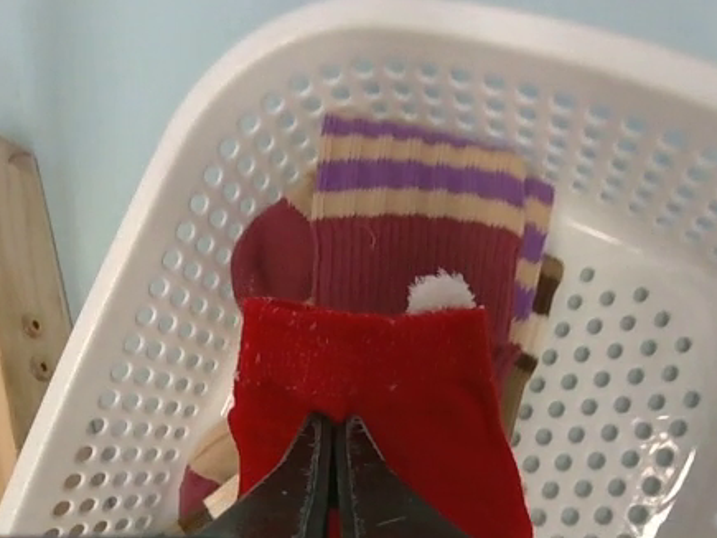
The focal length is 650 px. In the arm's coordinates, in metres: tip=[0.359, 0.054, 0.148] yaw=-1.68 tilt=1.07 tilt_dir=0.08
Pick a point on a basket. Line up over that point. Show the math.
Basket: at (696, 235)
Spot straight below the gripper: (437, 438)
Error right in the image ≈ 0.098 m
Error up in the image ≈ 0.069 m
Image right, in the arm's axes = (cos(yaw), sin(yaw)) = (cos(-1.68), sin(-1.68)) = (-0.109, -0.994)
Image up, in the arm's axes = (-sin(yaw), cos(yaw)) = (0.994, -0.109)
Move = error right * image right + error up * image up = 0.098 * (-0.109, -0.994) + 0.069 * (0.994, -0.109) = (0.058, -0.105) m
Goal = tip + move = (0.359, 0.054) + (0.058, -0.105) = (0.417, -0.051) m
Distance to move = sqrt(0.058^2 + (-0.105)^2) = 0.120 m
Already lined up (within 0.02 m)? 0.120 >= 0.02, so no
